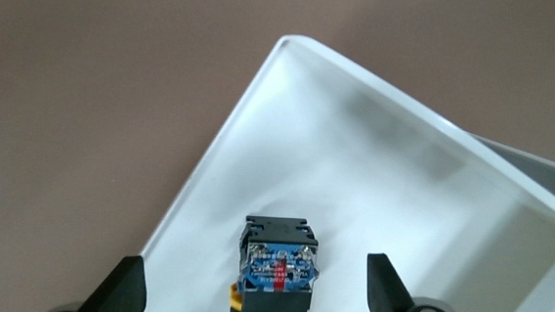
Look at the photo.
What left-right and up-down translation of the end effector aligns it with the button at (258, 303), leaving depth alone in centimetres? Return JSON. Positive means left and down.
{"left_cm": -0.1, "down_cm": 2.0}
